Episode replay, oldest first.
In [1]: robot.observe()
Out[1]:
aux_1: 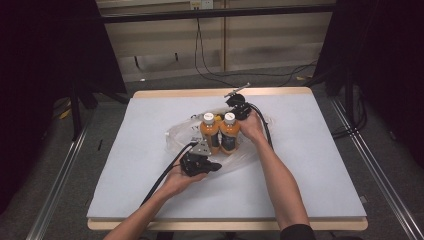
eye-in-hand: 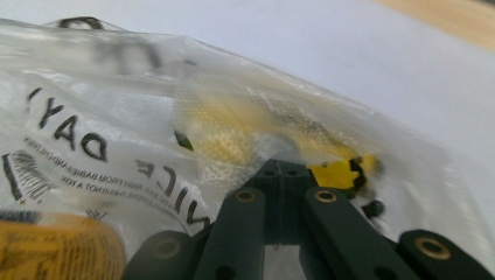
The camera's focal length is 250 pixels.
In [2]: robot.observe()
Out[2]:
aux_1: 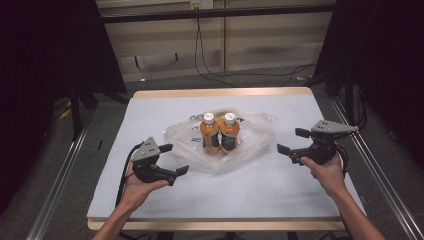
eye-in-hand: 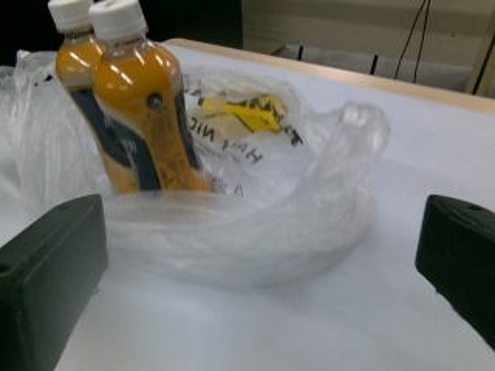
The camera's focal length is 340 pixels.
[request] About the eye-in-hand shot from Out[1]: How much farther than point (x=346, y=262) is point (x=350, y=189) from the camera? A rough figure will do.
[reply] My estimate is 66 millimetres.
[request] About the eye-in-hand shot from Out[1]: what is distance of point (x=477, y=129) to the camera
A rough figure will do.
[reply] Estimated at 136 millimetres.
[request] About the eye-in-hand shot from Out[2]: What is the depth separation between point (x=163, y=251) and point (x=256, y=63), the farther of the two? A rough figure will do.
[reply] Point (x=256, y=63) is 257 millimetres farther back.
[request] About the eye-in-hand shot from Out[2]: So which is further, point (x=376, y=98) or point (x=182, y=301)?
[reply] Point (x=376, y=98), by depth.
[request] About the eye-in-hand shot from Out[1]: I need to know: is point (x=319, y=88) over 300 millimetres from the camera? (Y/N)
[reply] N
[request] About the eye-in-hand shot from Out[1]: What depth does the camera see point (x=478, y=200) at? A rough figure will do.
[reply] Estimated at 113 millimetres.
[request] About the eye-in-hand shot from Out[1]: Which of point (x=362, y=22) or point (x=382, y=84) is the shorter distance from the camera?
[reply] Point (x=382, y=84), by the look of it.
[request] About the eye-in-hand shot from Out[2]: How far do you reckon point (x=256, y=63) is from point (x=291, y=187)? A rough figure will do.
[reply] About 284 millimetres.
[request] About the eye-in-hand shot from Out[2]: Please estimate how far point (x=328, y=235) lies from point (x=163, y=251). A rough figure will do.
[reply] My estimate is 122 millimetres.
